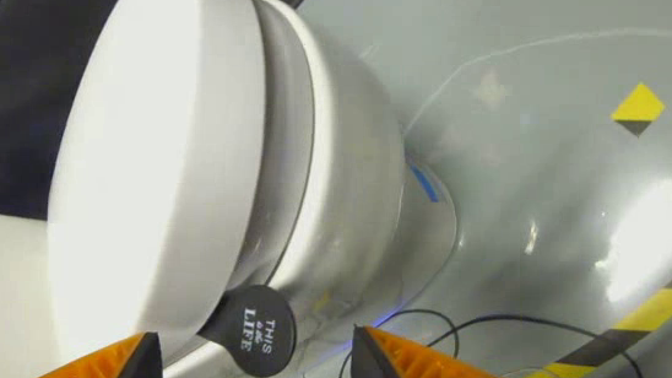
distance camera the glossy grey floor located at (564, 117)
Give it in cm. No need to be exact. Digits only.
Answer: 46
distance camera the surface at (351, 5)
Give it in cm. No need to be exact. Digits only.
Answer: 75
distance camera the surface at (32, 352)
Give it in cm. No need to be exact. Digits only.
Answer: 32
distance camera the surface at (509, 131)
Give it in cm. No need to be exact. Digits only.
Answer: 51
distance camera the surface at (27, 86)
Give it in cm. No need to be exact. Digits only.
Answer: 63
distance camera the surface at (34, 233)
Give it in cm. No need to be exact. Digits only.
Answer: 44
